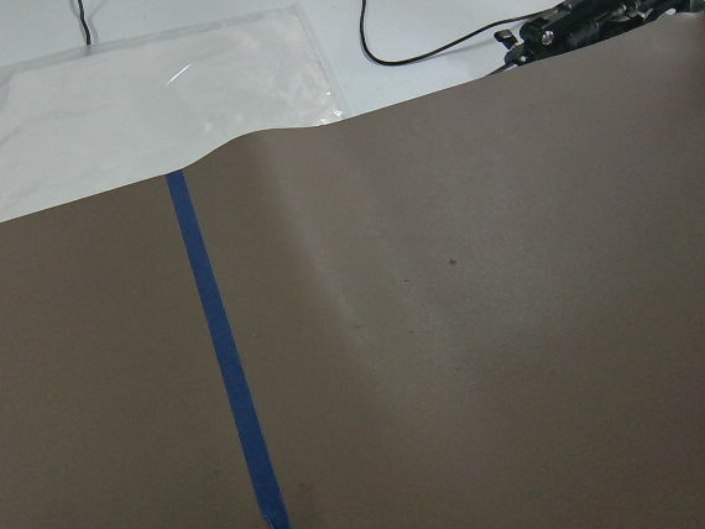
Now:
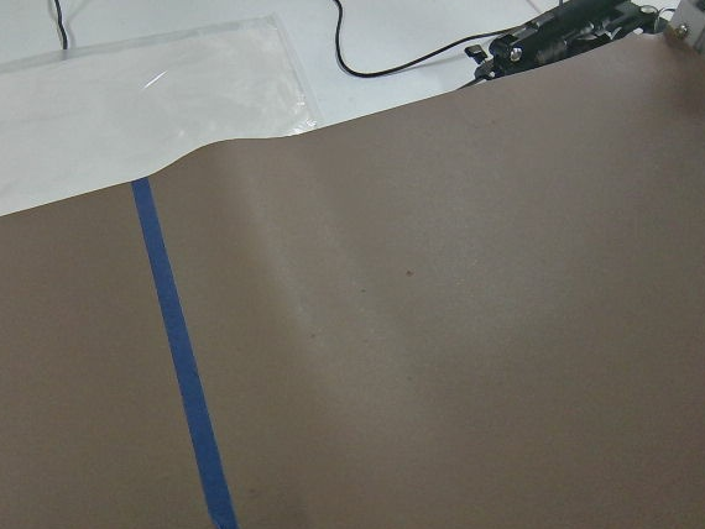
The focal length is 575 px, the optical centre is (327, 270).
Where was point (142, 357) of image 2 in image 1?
[185, 351]
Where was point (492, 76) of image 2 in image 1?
[523, 60]
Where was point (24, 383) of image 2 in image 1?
[67, 379]
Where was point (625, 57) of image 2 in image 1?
[665, 37]
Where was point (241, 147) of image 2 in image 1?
[275, 138]
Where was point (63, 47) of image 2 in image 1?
[87, 43]
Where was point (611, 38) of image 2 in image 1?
[644, 20]
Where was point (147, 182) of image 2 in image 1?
[182, 174]
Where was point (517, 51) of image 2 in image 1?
[549, 34]
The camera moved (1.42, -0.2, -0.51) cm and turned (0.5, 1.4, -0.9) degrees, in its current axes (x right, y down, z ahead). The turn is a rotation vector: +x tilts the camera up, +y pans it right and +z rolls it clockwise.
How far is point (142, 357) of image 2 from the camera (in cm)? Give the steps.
Same point in image 1: (185, 351)
Lens distortion: small
Corrected for the turn = (185, 351) rotated by (-0.5, -1.4, 0.9) degrees = (169, 354)
Parallax in x = 169 - 142 = 27 px
Pixels from centre = 169 - 327 = -158 px
Depth = (focal length × move right - pixels from centre × move ahead) / parallax = (575 × 1.42 - (-158) × (-0.51)) / 27 = (816.5 - 80.58) / 27 = 735.92 / 27 = 27.3 cm
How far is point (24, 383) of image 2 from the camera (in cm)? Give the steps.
Same point in image 1: (67, 379)
Lens distortion: small
Corrected for the turn = (67, 379) rotated by (-0.5, -1.4, 0.9) degrees = (48, 381)
Parallax in x = 48 - 24 = 24 px
Pixels from centre = 48 - 327 = -279 px
Depth = (focal length × move right - pixels from centre × move ahead) / parallax = (575 × 1.42 - (-279) × (-0.51)) / 24 = (816.5 - 142.29) / 24 = 674.21 / 24 = 28.1 cm
